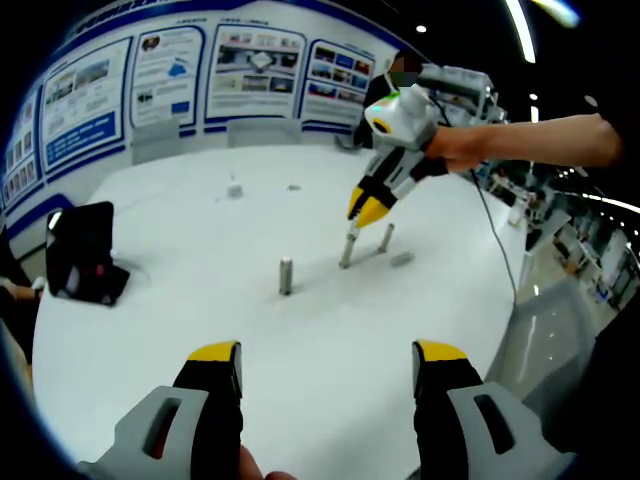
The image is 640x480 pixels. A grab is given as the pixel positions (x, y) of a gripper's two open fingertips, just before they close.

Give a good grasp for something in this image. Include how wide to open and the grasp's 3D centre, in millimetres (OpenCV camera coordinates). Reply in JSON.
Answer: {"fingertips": [[270, 268], [302, 289]], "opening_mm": 54, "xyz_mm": [-47, 42, 260]}

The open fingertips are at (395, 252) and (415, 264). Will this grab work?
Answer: Yes

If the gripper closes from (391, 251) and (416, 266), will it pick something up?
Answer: No

